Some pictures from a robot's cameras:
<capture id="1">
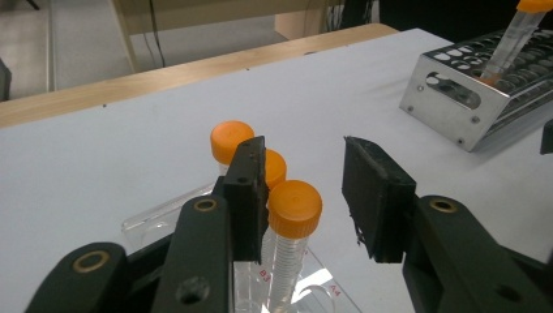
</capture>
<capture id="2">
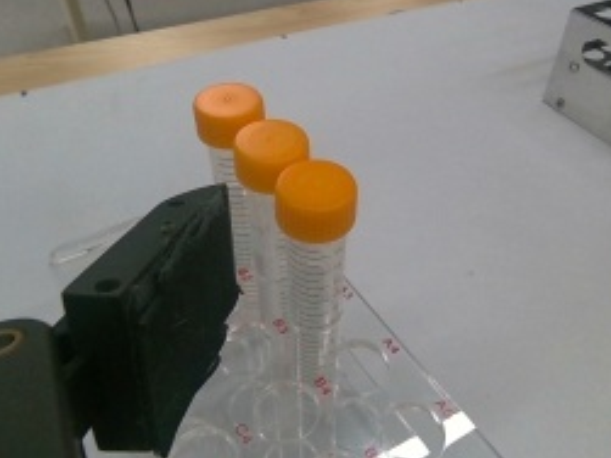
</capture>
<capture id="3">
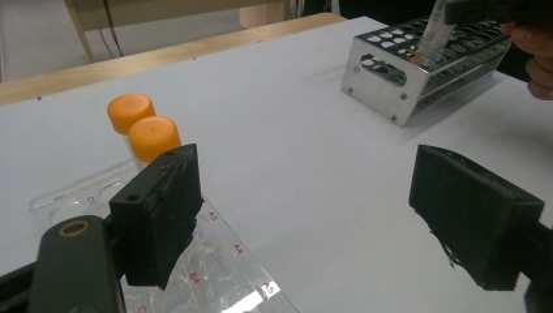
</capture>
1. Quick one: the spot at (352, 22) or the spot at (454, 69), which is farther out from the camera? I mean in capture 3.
spot at (352, 22)
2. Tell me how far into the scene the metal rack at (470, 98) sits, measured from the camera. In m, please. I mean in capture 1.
0.30
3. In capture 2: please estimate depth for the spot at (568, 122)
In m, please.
0.36
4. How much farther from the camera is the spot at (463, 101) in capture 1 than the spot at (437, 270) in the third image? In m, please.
0.09
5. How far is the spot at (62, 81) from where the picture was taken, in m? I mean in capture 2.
0.44
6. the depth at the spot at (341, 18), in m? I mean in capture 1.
1.47
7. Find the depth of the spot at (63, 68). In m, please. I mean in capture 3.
1.66
